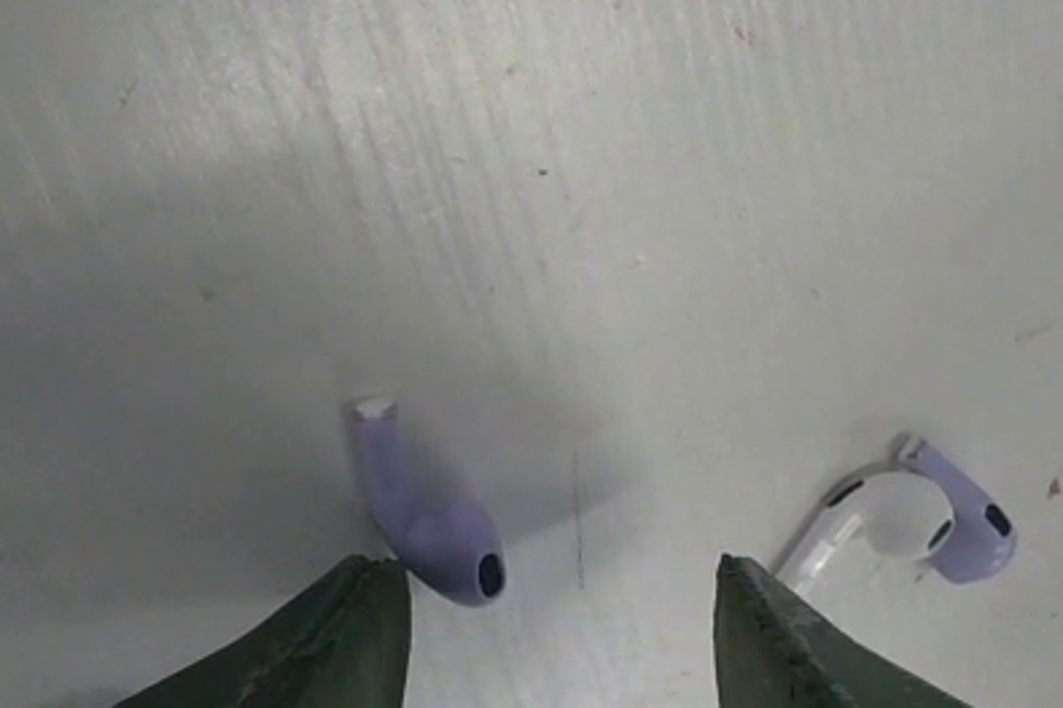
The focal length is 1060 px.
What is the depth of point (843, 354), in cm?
17.8
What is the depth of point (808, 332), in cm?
17.3
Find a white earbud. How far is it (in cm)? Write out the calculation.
Position in the image: (889, 507)
Endpoints: (796, 545), (948, 499)
Apparent size = sqrt((948 - 796)^2 + (545 - 499)^2) = 159 px
Actual size ≈ 2.7 cm
Depth = focal length * actual size / apparent size = 1060 * 2.7 / 159 = 18.0 cm
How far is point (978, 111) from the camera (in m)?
0.17
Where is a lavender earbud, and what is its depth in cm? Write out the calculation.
Position in the image: (448, 545)
Endpoints: (349, 427), (494, 597)
Apparent size = sqrt((494 - 349)^2 + (597 - 427)^2) = 223 px
Actual size ≈ 3.4 cm
Depth = focal length * actual size / apparent size = 1060 * 3.4 / 223 = 16.2 cm
